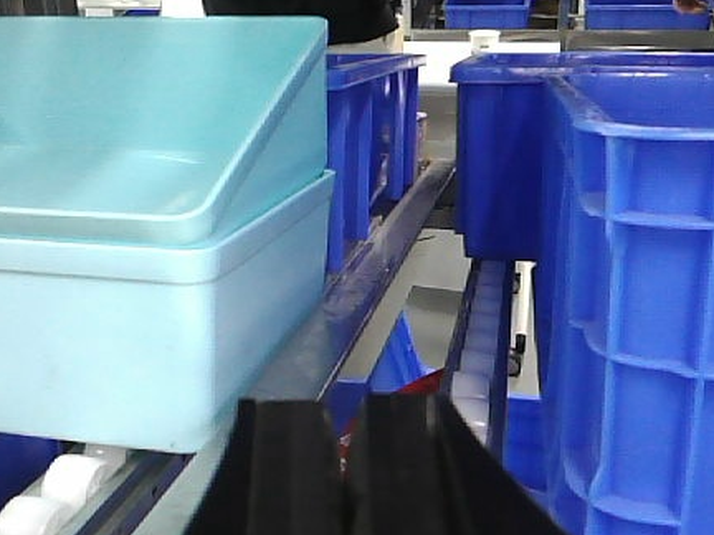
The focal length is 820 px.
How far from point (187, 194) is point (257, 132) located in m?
0.172

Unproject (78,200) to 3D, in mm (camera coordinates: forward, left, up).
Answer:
(552, 189, 46)

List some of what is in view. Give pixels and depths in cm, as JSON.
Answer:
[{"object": "dark blue crate", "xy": [701, 311], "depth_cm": 28.0}]

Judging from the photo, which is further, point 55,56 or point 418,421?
point 55,56

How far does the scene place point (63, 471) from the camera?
394 millimetres

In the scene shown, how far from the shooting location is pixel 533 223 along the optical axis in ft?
2.415

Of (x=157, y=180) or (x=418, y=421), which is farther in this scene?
(x=157, y=180)

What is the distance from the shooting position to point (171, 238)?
0.358 meters

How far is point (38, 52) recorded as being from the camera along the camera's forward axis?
57.5 centimetres

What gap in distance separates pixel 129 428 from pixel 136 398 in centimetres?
1.7

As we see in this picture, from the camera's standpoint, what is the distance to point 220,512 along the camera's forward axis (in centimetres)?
9.3

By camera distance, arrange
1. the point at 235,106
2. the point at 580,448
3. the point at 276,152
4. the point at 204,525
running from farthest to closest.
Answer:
the point at 235,106 → the point at 276,152 → the point at 580,448 → the point at 204,525

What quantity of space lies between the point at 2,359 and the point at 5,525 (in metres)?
0.076

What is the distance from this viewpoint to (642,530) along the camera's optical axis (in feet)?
1.016

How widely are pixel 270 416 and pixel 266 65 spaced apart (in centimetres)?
47.1

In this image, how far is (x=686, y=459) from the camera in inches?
11.55

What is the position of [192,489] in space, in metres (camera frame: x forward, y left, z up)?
(0.351, 0.070, -0.094)

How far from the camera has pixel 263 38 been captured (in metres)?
0.544
